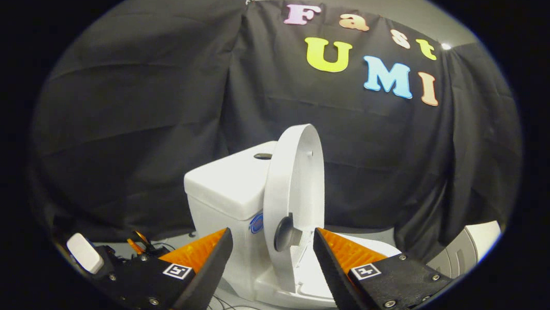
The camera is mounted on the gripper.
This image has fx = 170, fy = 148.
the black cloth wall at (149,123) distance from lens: 662 mm
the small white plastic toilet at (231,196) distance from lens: 202 mm
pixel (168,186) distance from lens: 832 mm
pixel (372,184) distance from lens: 1051 mm
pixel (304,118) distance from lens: 1069 mm
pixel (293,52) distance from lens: 965 mm
